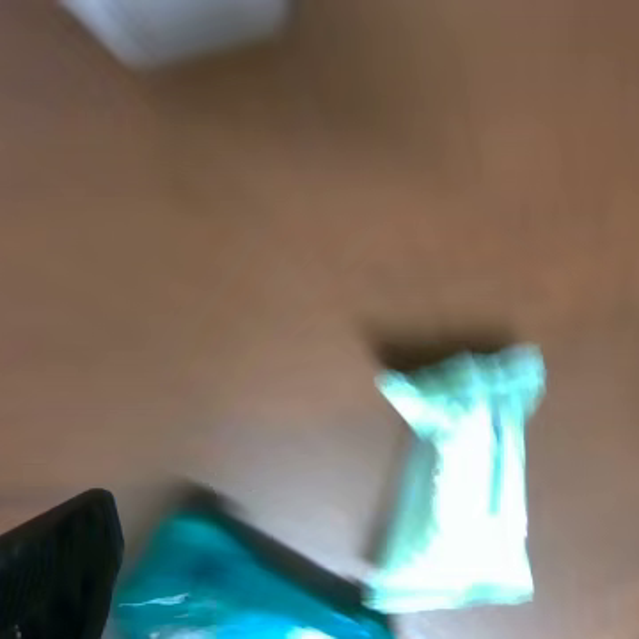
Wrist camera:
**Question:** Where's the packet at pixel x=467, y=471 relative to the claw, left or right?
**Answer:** right

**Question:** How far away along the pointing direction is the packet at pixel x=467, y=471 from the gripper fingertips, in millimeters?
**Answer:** 143 mm

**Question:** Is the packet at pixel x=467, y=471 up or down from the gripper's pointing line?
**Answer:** down

